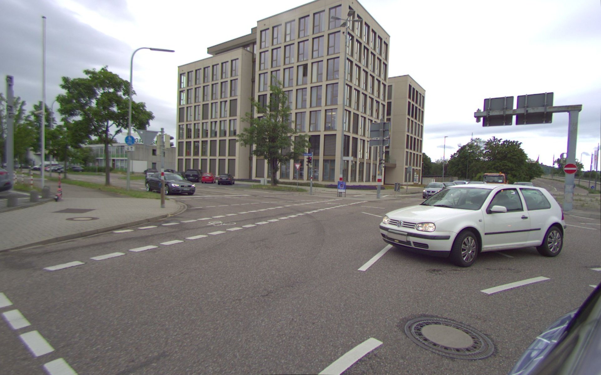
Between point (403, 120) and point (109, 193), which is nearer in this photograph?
point (109, 193)

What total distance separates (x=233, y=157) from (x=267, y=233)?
50.0 meters

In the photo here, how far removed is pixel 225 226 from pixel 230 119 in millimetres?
51417

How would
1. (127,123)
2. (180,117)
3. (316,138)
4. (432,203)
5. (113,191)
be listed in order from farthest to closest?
(180,117) > (316,138) > (127,123) > (113,191) > (432,203)

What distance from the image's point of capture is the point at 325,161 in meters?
45.5

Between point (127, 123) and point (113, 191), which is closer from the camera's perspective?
point (113, 191)

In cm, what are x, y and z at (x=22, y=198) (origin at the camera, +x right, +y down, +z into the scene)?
(-1136, 59, 1287)

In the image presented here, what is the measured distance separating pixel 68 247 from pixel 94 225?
6.68 feet

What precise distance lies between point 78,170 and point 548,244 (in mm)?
91387

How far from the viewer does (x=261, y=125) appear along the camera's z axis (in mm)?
32919

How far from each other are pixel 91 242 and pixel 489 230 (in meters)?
7.75

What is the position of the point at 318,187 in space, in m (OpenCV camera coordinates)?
(2.90, 0.38, 40.62)

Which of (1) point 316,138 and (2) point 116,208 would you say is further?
(1) point 316,138

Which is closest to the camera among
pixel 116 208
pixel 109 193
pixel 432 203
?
pixel 432 203

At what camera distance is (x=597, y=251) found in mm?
6836

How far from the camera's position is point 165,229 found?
810cm

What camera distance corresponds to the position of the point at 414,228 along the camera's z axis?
5663 millimetres

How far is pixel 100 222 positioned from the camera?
27.4ft

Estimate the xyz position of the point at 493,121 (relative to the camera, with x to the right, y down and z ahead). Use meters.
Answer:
(12.96, -3.98, 20.45)

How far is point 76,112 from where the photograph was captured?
19.8 metres

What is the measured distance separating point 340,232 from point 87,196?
519 inches

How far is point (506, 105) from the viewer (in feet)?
65.6

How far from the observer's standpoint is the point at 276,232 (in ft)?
27.0
